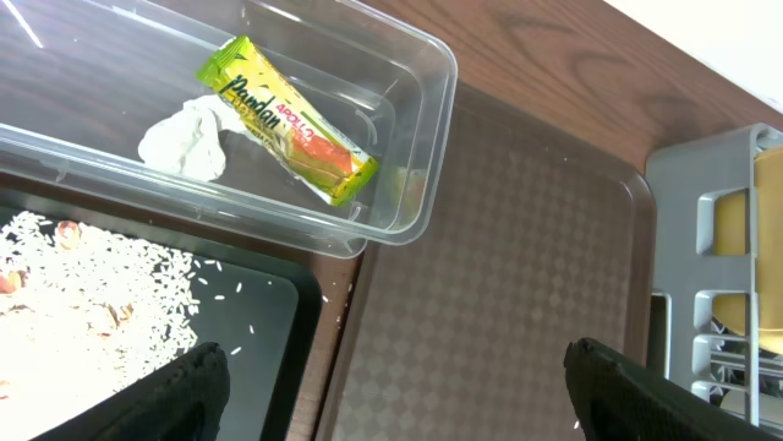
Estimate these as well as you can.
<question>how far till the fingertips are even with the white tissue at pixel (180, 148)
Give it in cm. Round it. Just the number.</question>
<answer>17</answer>
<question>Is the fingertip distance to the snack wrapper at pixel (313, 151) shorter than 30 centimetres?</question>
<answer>Yep</answer>
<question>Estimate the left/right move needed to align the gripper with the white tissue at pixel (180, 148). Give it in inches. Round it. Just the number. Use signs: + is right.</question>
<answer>-5</answer>
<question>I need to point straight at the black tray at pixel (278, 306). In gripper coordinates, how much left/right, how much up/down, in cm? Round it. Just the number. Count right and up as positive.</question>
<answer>-8, -11</answer>
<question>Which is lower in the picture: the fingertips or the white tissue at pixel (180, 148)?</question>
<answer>The fingertips</answer>
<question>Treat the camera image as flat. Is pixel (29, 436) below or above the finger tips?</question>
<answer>Below</answer>
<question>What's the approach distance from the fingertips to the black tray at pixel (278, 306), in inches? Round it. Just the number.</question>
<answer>6</answer>
